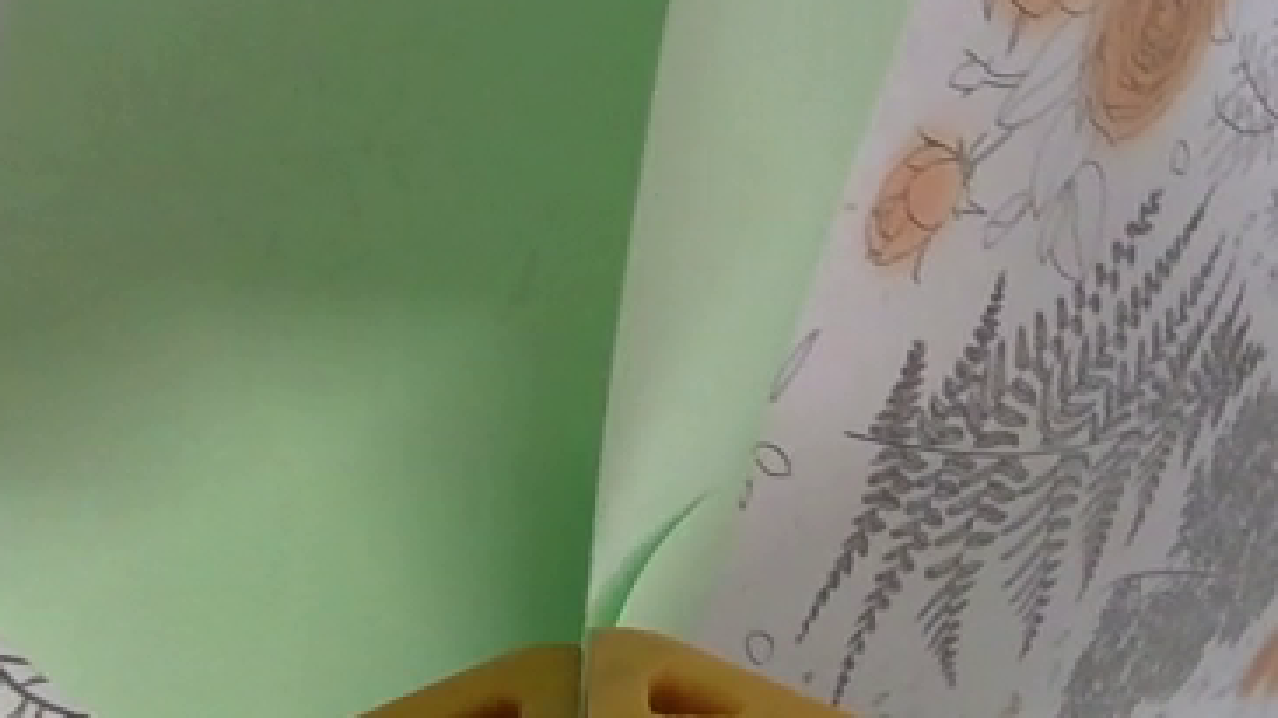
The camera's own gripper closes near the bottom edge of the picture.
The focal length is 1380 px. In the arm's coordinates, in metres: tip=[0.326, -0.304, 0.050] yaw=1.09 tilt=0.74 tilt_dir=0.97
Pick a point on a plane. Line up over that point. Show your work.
Plane: pixel (362, 54)
Going straight down, the gripper lands at: (289, 447)
Offset right in the image ≈ 0.011 m
Offset up in the image ≈ 0.033 m
Image right, in the arm's axes = (cos(yaw), sin(yaw)) = (cos(1.09), sin(1.09)) = (0.462, 0.887)
Image up, in the arm's axes = (-sin(yaw), cos(yaw)) = (-0.887, 0.462)
Move = offset right × image right + offset up × image up = 0.011 × (0.462, 0.887) + 0.033 × (-0.887, 0.462) = (-0.024, 0.025) m
Target = tip + move = (0.326, -0.304) + (-0.024, 0.025) = (0.302, -0.279) m
Length of the move = √((-0.024)² + 0.025²) = 0.035 m
Lined up before the move (within 0.02 m)? 0.035 ≥ 0.02, so no
